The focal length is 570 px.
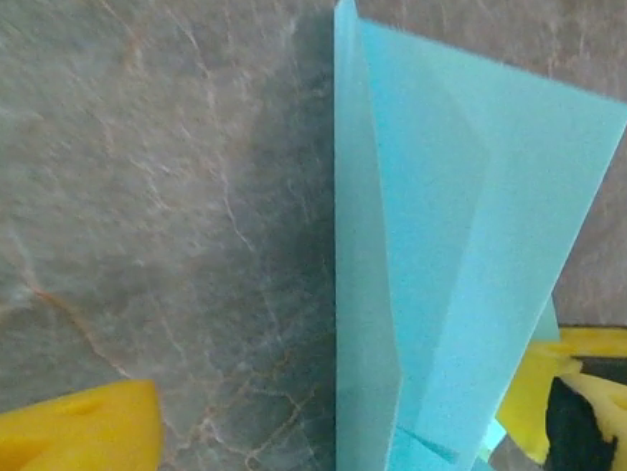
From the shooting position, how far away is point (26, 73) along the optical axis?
0.111 m

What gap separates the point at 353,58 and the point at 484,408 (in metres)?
0.097

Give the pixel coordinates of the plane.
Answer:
(452, 269)

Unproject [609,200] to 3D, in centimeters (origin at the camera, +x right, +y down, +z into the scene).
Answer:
(15.2, -1.8, 28.0)

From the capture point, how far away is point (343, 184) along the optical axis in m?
0.155

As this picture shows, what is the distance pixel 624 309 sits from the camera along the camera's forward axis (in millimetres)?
296

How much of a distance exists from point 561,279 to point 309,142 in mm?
154

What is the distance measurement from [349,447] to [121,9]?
0.124 metres

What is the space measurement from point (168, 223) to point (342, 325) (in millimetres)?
57

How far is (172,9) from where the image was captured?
5.09 inches

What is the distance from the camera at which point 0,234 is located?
11.1cm

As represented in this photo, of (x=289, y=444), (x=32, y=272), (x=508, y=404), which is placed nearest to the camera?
(x=32, y=272)

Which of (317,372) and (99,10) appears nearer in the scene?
(99,10)

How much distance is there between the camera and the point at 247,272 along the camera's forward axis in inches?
5.76

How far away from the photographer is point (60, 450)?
71 mm

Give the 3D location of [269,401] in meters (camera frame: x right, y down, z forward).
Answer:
(-0.011, 0.043, 0.153)

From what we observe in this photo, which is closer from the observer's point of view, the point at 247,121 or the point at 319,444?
the point at 247,121

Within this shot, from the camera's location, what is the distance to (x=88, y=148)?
0.120 metres
